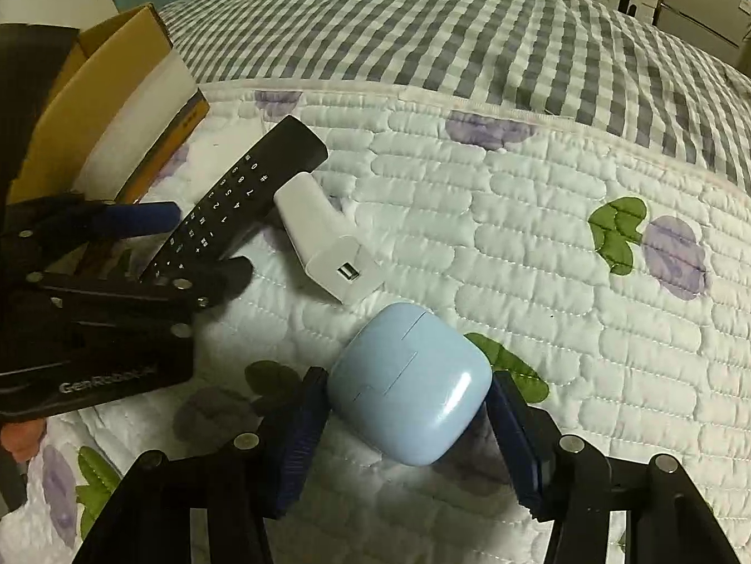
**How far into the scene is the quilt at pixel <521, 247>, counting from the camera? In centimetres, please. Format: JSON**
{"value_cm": 14.4}

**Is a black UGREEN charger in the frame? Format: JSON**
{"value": false}

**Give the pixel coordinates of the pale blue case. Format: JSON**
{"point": [410, 403]}

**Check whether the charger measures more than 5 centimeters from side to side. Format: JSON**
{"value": false}

